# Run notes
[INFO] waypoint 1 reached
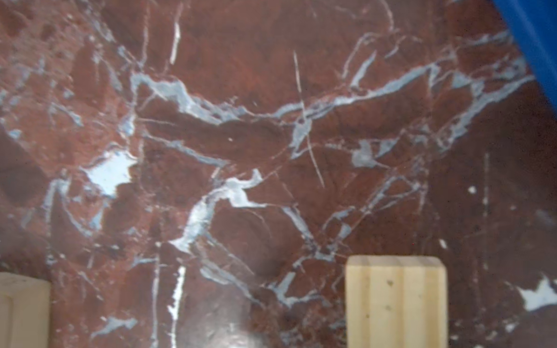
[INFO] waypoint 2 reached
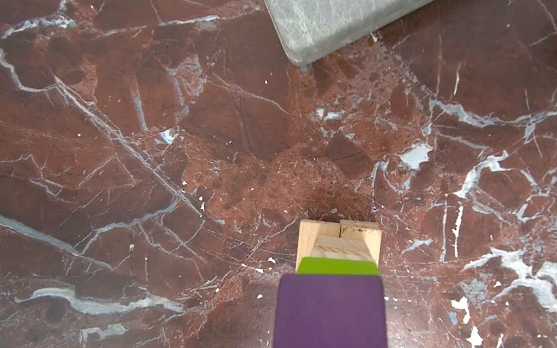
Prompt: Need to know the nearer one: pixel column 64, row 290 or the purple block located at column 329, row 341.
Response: purple block located at column 329, row 341

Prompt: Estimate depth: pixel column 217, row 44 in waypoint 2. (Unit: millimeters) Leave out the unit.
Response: 235

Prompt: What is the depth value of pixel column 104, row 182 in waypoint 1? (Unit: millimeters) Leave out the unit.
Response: 134

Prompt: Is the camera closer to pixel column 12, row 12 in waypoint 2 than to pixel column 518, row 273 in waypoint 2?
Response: No

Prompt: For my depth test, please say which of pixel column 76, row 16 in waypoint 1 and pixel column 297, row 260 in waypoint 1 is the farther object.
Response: pixel column 76, row 16 in waypoint 1

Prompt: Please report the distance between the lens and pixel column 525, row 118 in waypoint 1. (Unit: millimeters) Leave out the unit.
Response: 89

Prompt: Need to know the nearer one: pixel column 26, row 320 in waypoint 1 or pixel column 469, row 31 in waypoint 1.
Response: pixel column 469, row 31 in waypoint 1

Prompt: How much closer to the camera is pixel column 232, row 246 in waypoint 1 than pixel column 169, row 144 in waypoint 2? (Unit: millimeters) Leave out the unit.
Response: 122

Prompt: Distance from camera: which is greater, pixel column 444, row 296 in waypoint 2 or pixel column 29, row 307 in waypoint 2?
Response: pixel column 29, row 307 in waypoint 2

